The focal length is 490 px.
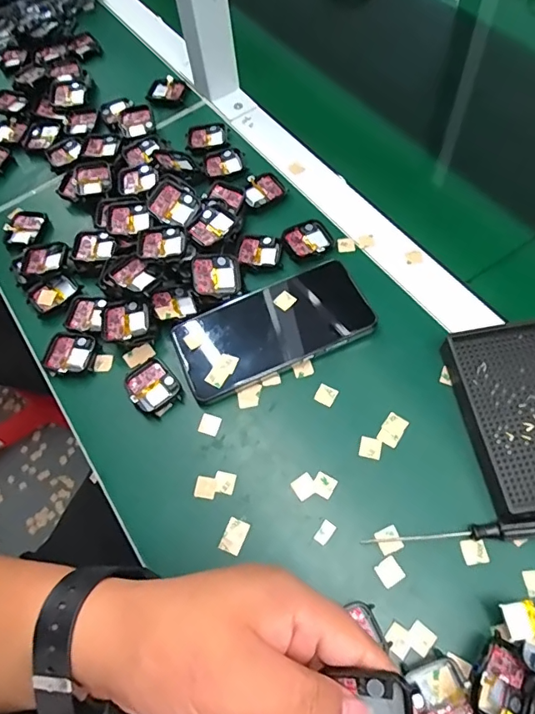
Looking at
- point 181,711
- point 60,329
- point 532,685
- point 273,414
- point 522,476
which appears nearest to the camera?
point 181,711

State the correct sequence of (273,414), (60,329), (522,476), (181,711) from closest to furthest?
(181,711) < (522,476) < (273,414) < (60,329)

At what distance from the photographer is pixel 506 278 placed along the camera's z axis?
0.435m

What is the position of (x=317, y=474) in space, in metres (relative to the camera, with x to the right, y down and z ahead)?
(0.038, 0.087, 0.362)

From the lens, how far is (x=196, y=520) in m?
0.357

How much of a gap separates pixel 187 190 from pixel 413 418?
0.292m

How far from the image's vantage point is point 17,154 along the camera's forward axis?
0.548m

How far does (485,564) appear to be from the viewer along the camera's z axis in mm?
327

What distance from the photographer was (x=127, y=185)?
0.493 meters

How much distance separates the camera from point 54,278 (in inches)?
18.06

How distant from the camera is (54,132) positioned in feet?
1.834

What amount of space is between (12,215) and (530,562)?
0.556 m

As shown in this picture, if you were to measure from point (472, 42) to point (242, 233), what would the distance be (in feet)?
1.894

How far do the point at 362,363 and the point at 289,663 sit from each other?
0.241m

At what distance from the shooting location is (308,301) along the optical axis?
41.5 cm

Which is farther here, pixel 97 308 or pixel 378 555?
pixel 97 308

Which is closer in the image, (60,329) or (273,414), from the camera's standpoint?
(273,414)

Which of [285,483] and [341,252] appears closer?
[285,483]

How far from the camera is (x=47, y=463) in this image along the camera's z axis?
3.749 ft

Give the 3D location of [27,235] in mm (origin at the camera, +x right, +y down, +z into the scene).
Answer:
(-242, -123, 492)

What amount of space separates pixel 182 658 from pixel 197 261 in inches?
12.04

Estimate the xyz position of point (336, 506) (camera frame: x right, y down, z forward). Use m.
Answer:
(0.050, 0.108, 0.352)

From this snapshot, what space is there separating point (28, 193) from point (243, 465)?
39.3cm
